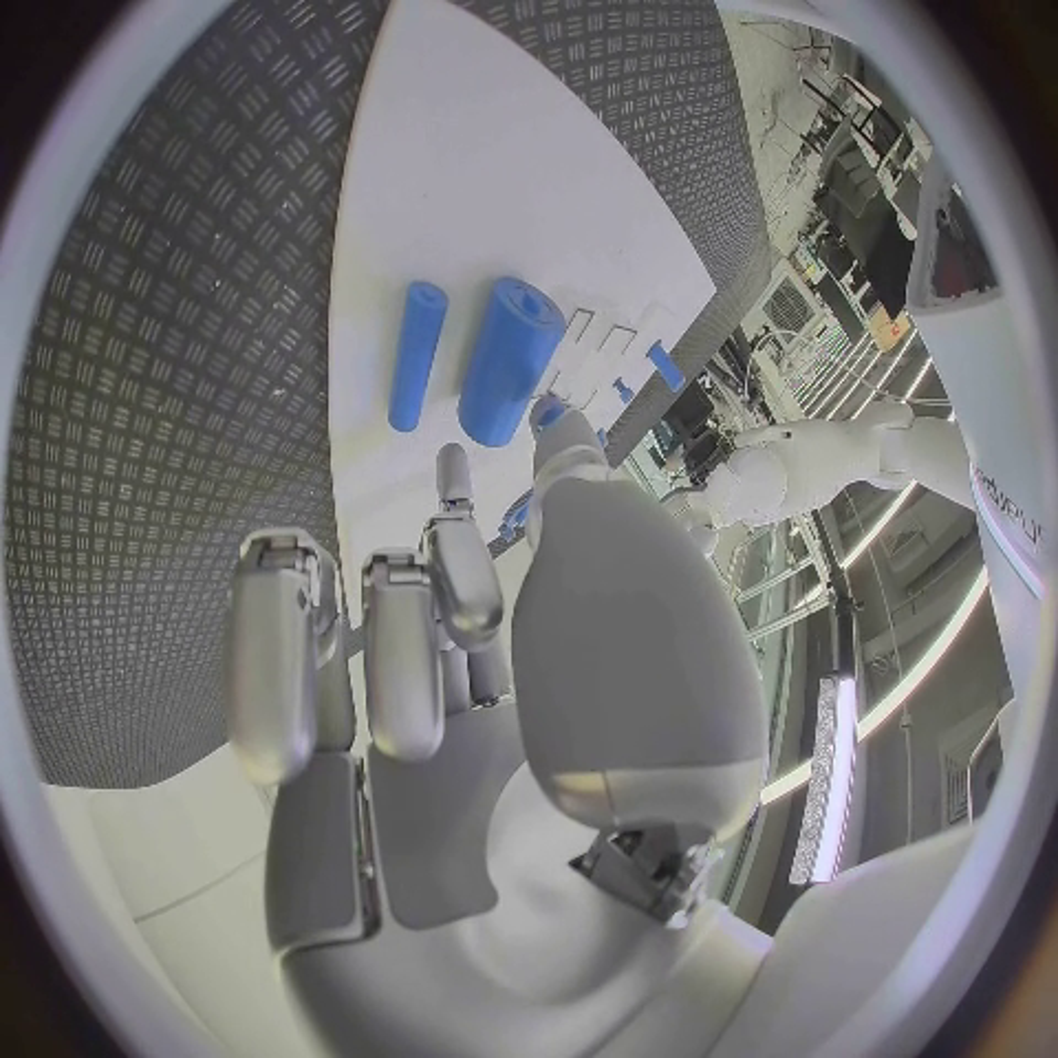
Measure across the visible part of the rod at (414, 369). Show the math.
Actual size ≈ 5.0 cm
Edge pixels: (405, 429), (429, 284)
Size in pixels = sqrt((429 - 405)^2 + (429 - 284)^2) = 147 px
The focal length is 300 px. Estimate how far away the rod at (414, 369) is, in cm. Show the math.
Depth = focal length * actual size / size in pixels = 300 * 5.0 / 147 = 10.2 cm
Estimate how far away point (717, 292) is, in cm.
28.2
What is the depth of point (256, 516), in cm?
11.0
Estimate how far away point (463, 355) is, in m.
0.13
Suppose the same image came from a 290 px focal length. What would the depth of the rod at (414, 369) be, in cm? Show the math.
Depth = focal length * actual size / size in pixels = 290 * 5.0 / 147 = 9.9 cm
